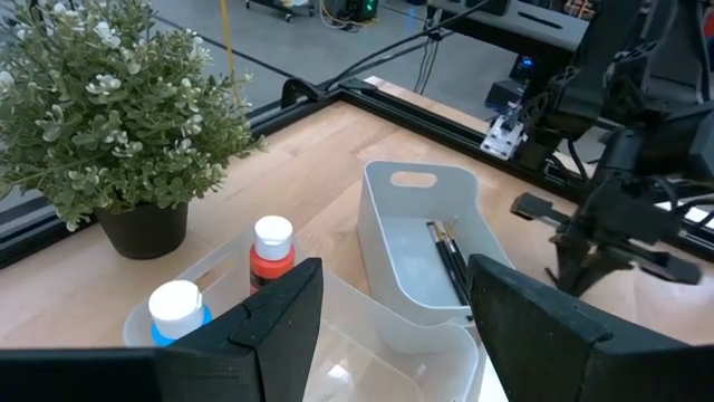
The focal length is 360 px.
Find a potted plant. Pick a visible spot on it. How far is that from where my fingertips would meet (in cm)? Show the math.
Where the fingertips would meet: pixel (393, 267), depth ≈ 11.0 cm
Potted plant: pixel (125, 132), depth ≈ 21.9 cm
Ahead = object depth − fingertip depth = 21.9 − 11.0 = 10.9 cm
Right of the fingertips ≈ -15.4 cm
Down from the fingertips ≈ -6.3 cm
Total distance = √(ahead² + right² + down²) = √(10.9² + (-15.4)² + (-6.3)²) = 19.9 cm
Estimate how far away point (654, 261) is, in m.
0.35
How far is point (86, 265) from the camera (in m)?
0.32
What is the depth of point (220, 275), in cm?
34.7
